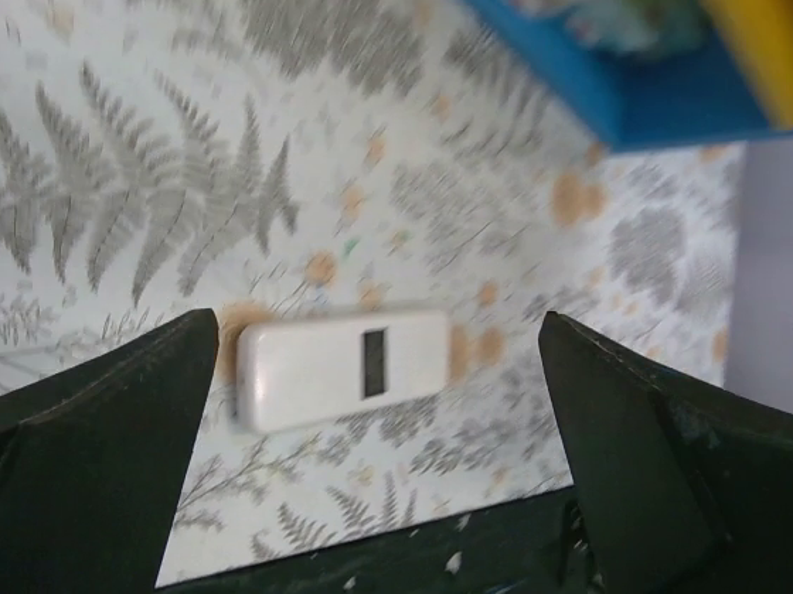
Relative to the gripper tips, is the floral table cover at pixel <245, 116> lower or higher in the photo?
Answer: higher
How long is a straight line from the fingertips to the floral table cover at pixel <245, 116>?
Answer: ~6.4in
